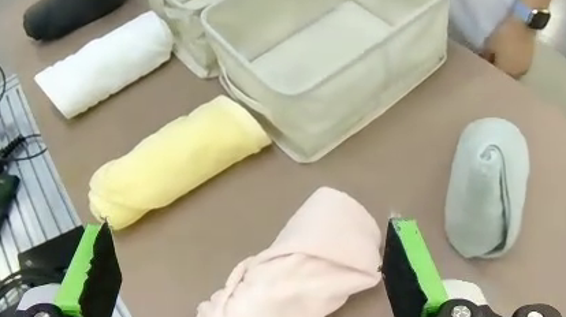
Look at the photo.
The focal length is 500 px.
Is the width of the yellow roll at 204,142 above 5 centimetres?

yes

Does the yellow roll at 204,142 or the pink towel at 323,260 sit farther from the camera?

yellow roll

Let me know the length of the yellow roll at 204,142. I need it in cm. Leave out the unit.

23.0

